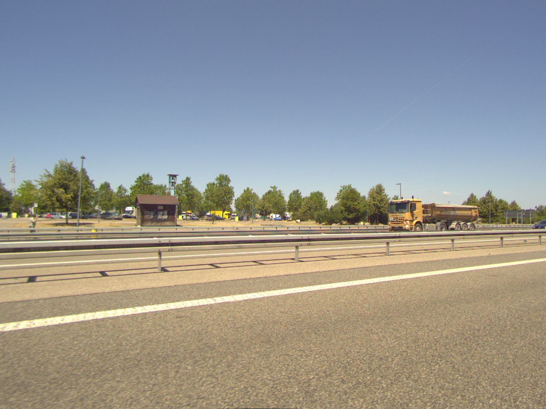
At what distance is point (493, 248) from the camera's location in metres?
14.4

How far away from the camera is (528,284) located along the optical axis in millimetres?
7195

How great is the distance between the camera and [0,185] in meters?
70.5

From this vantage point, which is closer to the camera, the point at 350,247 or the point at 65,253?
the point at 65,253

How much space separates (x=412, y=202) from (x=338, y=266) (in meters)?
28.2

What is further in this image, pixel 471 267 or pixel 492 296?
pixel 471 267

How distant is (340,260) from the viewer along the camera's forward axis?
1005 cm

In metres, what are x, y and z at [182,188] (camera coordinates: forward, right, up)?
(68.93, -18.74, 3.12)

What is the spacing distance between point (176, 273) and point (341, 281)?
3639 millimetres

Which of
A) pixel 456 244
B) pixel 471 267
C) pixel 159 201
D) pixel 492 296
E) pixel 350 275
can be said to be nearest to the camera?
pixel 492 296

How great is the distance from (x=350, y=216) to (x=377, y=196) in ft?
26.2

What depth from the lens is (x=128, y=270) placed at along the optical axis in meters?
7.80

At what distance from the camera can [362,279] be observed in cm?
726

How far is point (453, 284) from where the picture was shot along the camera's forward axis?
711 cm

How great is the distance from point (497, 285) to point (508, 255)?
6.09m

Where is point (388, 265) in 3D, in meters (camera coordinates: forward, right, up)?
(9.08, 3.09, -1.57)

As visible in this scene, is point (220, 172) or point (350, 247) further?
point (220, 172)

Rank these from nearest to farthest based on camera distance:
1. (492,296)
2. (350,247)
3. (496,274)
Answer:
(492,296), (496,274), (350,247)

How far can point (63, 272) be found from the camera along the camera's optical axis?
292 inches

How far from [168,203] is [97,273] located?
35.5 meters

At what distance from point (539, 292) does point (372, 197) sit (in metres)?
58.8

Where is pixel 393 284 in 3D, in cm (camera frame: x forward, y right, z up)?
(690, 244, -156)

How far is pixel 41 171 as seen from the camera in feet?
123
